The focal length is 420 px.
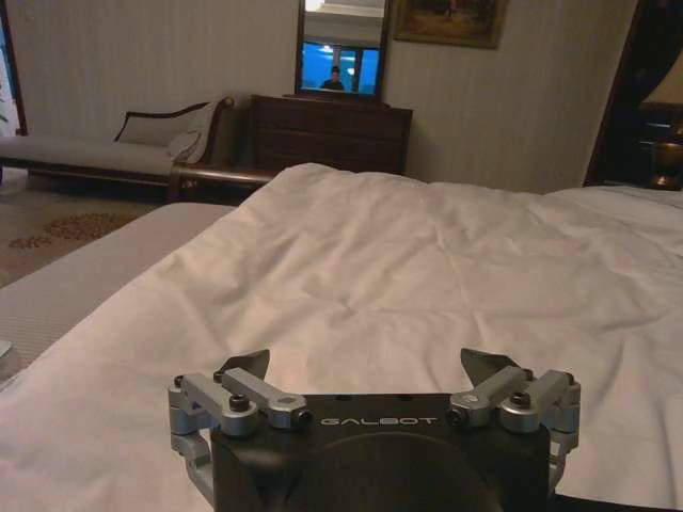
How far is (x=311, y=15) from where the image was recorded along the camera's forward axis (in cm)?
317.9

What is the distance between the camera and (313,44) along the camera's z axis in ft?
10.655

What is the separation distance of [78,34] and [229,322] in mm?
3912

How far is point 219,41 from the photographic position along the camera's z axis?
3293 mm

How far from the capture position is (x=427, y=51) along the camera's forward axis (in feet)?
10.691

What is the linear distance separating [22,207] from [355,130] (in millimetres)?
2299

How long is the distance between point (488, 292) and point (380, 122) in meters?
2.552

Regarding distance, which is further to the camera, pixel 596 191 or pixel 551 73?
pixel 551 73

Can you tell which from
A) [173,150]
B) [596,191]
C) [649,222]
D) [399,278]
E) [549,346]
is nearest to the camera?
[549,346]

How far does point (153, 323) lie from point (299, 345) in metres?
0.157

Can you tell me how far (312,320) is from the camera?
53.0 cm

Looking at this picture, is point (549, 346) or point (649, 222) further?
point (649, 222)

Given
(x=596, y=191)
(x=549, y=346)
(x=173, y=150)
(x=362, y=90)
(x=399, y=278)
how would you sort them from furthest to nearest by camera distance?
1. (x=362, y=90)
2. (x=173, y=150)
3. (x=596, y=191)
4. (x=399, y=278)
5. (x=549, y=346)

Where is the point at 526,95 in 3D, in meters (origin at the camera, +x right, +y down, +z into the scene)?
(1.455, -1.323, 3.328)

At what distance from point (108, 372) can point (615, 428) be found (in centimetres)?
47.7

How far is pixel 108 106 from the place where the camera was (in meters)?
3.491

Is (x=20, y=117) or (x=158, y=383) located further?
(x=20, y=117)

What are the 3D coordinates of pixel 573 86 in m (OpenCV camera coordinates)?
(1.810, -1.378, 3.290)

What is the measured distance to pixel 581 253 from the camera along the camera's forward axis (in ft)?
3.003

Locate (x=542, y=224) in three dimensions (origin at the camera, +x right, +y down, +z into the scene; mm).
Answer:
(542, -101, 1144)

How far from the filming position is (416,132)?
11.371 feet

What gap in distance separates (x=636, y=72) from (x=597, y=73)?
270mm

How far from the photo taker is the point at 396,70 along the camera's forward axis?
331.6cm
